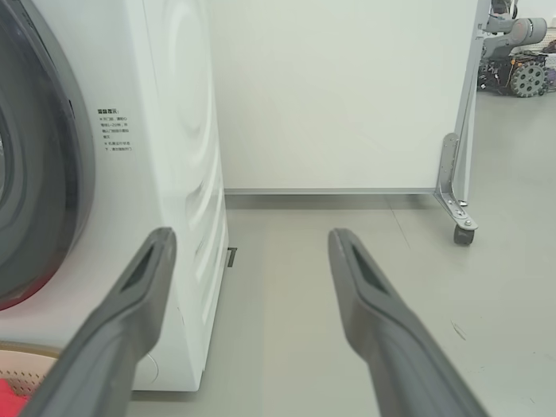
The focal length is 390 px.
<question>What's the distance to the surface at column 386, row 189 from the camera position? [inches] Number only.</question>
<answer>42.9</answer>
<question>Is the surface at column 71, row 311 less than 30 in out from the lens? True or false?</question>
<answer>True.</answer>
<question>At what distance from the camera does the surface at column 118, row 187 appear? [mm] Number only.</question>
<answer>421</answer>
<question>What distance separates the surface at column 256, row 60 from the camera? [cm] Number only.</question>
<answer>93.8</answer>
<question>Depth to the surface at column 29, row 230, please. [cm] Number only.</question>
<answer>40.0</answer>
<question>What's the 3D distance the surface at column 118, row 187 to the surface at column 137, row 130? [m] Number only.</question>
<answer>0.071</answer>
